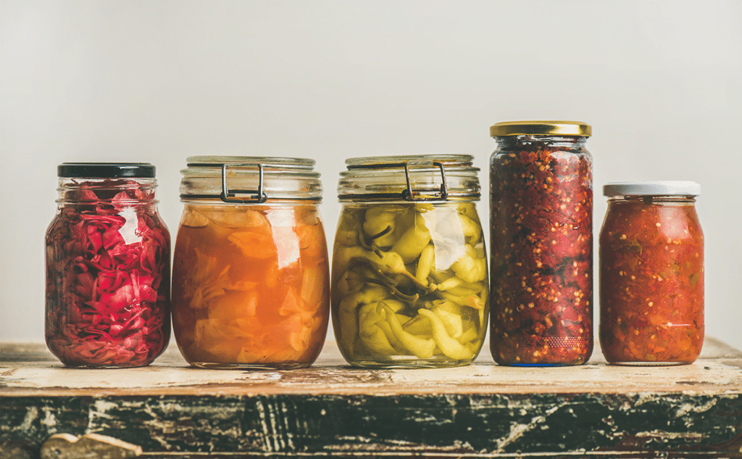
Prompt: Give the depth of the jar of green peppers at 409,263 relative to the camera. Measure in centimeters. Leave out the unit.
Response: 71.2

Prompt: What depth would a depth sensor at the camera report for the pickled red cabbage, in centimeters? Leave out the unit.
Response: 71.6

Prompt: Estimate depth: the jar of orange preserved vegetable at 251,265. Measure in centimeters. Leave out the unit.
Response: 70.7

Prompt: how far away is the jar lid at 250,178 from the glass jar at 541,244
Measure in centimeters. Leave out the unit.
Response: 21.2

